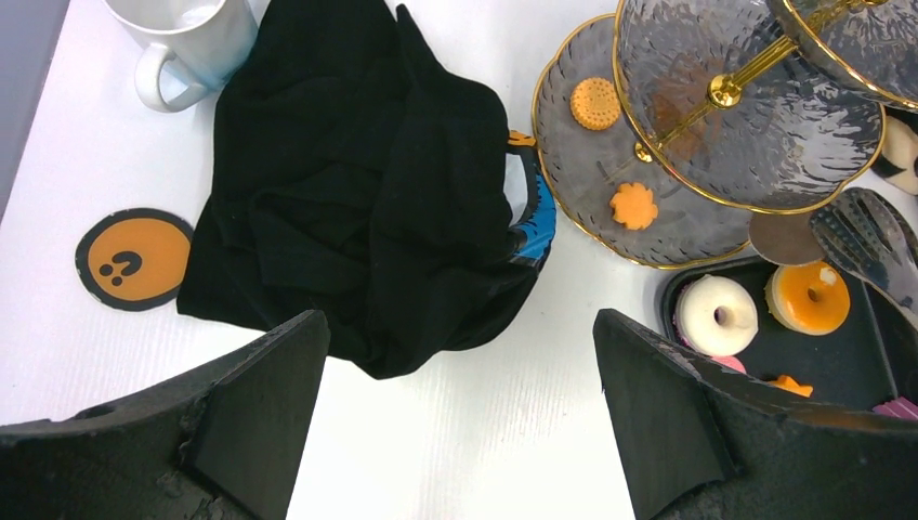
**To slip past the round brown disc without contact, should the gripper travel along the right or left part of the frame?
A) left
B) right**
A

**Because of the round brown disc, which side of the frame is the risky lane, right or left?
A) right
B) left**
A

